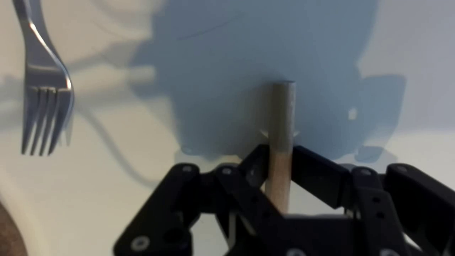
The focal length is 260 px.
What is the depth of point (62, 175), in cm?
16.9
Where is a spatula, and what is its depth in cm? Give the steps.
Location: (281, 128)
Opposite edges: (269, 146), (292, 147)
Apparent size = √((292 − 269)² + (147 − 146)²) = 23 px
Physical size ≈ 1.3 cm
Depth = focal length × physical size ÷ apparent size = 260 × 1.3 ÷ 23 = 14.7 cm
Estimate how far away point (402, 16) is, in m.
0.134
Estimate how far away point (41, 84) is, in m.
0.149
